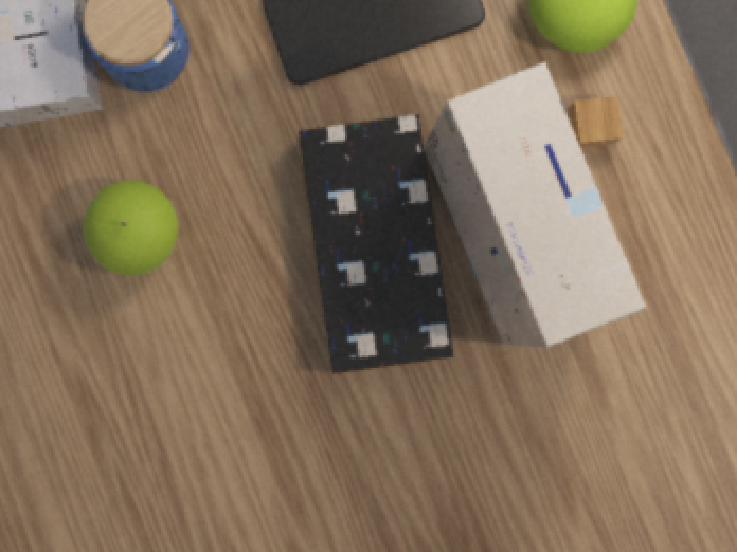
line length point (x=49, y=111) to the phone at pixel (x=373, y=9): 24.9 centimeters
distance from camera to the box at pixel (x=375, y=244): 102.7 centimeters
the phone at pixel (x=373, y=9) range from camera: 106.4 centimeters
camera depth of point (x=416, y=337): 102.5 centimeters
